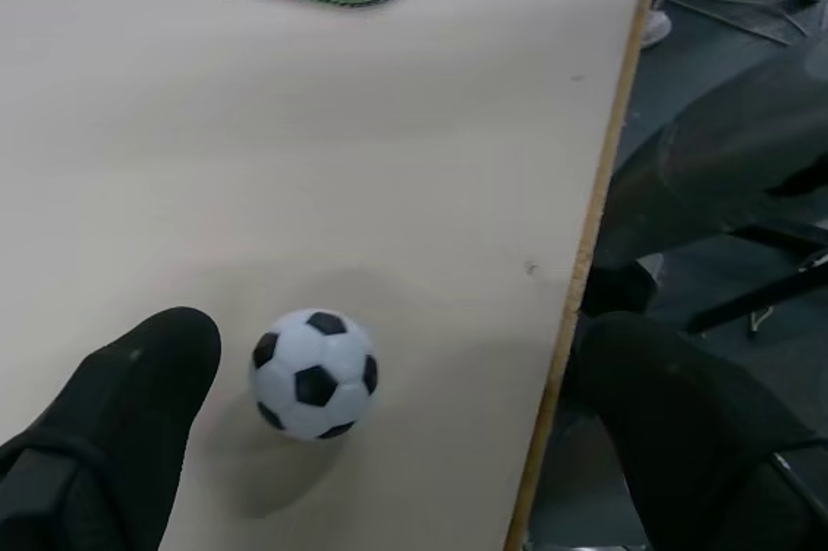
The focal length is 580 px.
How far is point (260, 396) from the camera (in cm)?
10.5
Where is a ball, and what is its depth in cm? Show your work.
Position in the image: (312, 374)
Endpoints: (313, 309), (313, 438)
Size in pixels = 438 - 309 = 129 px
Actual size ~ 2.3 cm
Distance from the camera = focal length * actual size / size in pixels = 580 * 2.3 / 129 = 10.3 cm
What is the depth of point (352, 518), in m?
0.108
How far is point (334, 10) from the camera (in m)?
0.200
